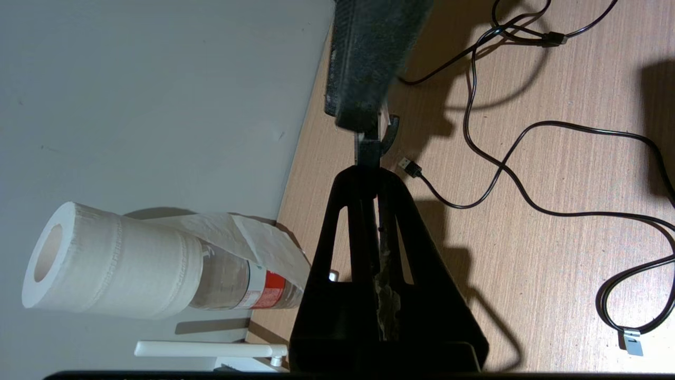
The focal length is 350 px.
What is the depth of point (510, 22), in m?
0.412
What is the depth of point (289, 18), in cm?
51.8
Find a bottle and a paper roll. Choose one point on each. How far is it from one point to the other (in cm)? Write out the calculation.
Bottle: at (240, 285), depth: about 35.2 cm
Paper roll: at (116, 264), depth: about 24.9 cm
Gap in the image plane: about 7.5 cm
Depth gap = 35.2 - 24.9 = 10.3 cm
Total distance = sqrt(gap in the image plane^2 + depth gap^2) = sqrt(7.5^2 + 10.3^2) = 12.7 cm
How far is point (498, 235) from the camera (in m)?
0.356
